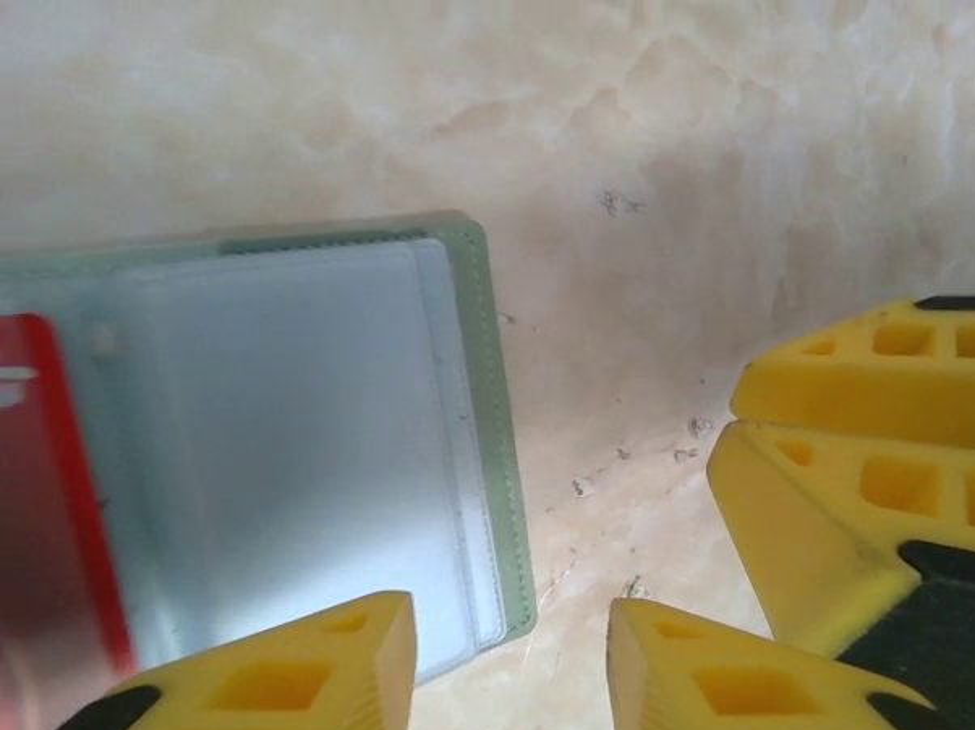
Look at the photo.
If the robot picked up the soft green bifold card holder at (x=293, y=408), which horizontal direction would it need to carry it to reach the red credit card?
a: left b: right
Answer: a
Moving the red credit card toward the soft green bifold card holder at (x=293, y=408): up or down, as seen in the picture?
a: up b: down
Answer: a
